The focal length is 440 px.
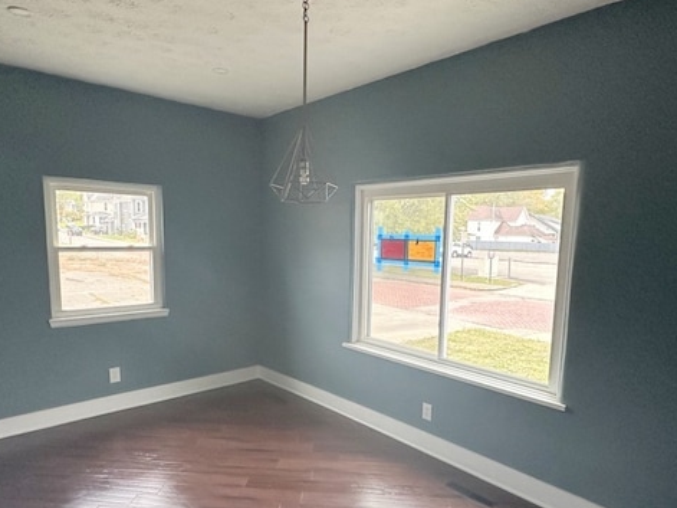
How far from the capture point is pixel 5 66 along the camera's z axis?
3.18m

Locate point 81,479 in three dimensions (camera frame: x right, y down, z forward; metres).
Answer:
(-1.64, 1.44, 2.61)

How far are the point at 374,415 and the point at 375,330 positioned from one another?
2.29 ft

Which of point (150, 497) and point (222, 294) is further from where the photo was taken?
point (222, 294)

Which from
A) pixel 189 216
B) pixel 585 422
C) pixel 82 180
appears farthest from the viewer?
pixel 189 216

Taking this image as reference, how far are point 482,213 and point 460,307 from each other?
0.66 meters

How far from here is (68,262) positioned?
138 inches

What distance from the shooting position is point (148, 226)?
396cm

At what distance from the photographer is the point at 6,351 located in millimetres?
3167

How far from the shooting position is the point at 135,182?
381 centimetres

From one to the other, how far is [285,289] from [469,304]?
6.60 feet

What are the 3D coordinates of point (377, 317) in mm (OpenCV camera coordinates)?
(325, 548, 3665)

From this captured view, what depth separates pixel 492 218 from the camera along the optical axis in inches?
114

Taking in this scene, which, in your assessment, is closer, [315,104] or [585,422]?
[585,422]

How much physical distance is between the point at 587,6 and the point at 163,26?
7.44ft

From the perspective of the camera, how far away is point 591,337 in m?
2.34

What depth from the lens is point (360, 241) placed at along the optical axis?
368 cm

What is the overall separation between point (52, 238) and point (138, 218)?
714 millimetres

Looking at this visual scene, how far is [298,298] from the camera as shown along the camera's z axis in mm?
4248

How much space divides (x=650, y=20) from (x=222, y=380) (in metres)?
4.24

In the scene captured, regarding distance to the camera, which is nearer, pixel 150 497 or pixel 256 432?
pixel 150 497

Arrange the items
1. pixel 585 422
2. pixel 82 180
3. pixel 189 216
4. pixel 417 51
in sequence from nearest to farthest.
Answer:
pixel 585 422, pixel 417 51, pixel 82 180, pixel 189 216

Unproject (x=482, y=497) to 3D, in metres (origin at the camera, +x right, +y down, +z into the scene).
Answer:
(0.87, 1.48, 2.56)
